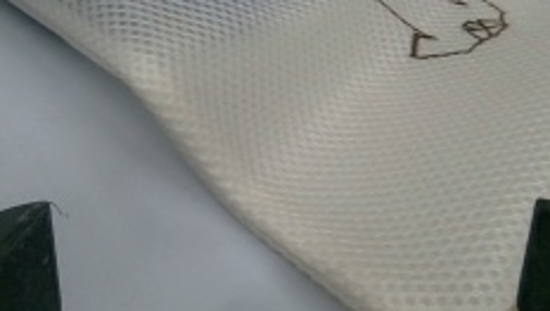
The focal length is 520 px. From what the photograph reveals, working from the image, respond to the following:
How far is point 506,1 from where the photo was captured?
265 mm

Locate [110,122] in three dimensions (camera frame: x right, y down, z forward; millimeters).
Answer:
(-63, -13, 195)

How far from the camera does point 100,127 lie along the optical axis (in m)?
0.192

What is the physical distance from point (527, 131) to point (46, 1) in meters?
0.194

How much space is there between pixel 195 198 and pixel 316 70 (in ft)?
0.255

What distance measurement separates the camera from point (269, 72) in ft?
0.680

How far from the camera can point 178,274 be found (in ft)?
0.514

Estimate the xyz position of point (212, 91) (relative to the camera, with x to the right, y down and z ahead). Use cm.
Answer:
(-2.4, -2.4, 19.4)

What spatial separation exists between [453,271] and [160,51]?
5.04 inches

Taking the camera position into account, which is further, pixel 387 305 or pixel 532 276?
pixel 387 305

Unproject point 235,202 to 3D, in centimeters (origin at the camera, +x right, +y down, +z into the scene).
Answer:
(-1.4, 1.6, 17.3)

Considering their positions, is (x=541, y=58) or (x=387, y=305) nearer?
(x=387, y=305)

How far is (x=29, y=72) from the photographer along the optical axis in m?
0.207

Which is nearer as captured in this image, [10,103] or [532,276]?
[532,276]

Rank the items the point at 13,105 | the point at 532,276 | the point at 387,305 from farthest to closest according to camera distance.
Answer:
the point at 13,105 → the point at 387,305 → the point at 532,276

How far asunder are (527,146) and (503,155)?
0.011 m

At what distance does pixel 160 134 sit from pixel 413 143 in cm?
9.5

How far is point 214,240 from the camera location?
0.166 metres

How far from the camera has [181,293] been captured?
0.153m

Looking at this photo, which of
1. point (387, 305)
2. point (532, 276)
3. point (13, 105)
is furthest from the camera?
point (13, 105)

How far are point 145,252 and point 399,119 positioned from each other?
110 millimetres

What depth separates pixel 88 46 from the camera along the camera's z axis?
0.196 meters

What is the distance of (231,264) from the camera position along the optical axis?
161 mm
